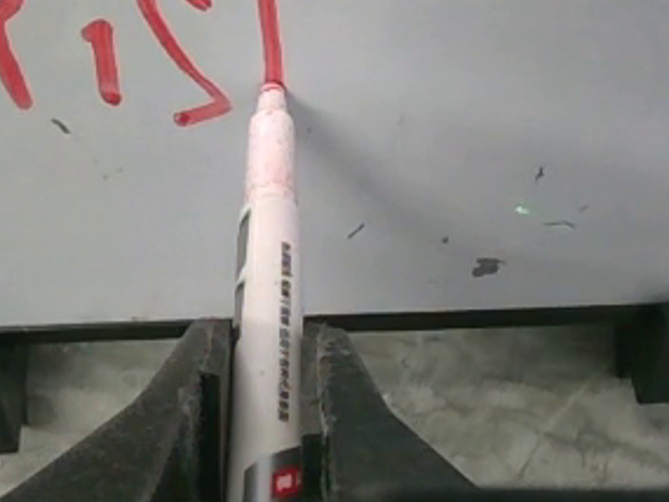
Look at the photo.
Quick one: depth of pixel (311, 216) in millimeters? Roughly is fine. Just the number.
205
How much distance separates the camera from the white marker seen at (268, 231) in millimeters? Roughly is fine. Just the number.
154
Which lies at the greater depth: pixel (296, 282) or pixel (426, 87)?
pixel (426, 87)
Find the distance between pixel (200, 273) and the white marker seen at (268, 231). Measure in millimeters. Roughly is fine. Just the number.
64
